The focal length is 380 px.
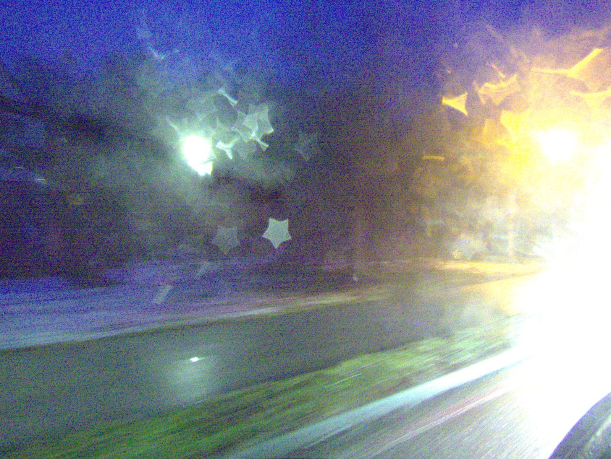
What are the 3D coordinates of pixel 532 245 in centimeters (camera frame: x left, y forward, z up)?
(-1502, 2576, -102)

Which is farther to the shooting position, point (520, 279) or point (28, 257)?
point (28, 257)

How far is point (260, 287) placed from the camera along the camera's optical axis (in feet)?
31.4

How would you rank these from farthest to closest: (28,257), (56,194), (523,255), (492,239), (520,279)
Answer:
(492,239) > (523,255) > (56,194) > (28,257) > (520,279)

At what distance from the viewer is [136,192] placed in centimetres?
1974

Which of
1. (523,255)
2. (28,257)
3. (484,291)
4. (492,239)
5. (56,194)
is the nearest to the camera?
(484,291)

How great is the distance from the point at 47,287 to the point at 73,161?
8.45m

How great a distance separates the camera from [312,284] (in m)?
10.4

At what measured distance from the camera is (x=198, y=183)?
20.2 meters

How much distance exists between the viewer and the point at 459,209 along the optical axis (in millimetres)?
25751

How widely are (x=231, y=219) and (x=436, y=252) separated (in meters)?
10.0

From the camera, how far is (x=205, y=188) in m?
19.7

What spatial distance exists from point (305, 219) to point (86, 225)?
32.7ft

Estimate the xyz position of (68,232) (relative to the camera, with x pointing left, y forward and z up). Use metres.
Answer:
(9.93, 15.49, -0.13)

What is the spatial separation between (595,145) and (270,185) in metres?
16.0

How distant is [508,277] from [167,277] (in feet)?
36.0

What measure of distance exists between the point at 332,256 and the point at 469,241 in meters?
9.62

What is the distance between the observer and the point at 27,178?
17.3 metres

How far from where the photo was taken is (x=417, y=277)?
11813 millimetres

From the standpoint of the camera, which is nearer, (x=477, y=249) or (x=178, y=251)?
(x=178, y=251)

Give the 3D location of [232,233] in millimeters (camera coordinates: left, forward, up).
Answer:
(3324, 17055, -188)

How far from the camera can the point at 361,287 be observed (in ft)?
31.1

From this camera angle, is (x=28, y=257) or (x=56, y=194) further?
(x=56, y=194)
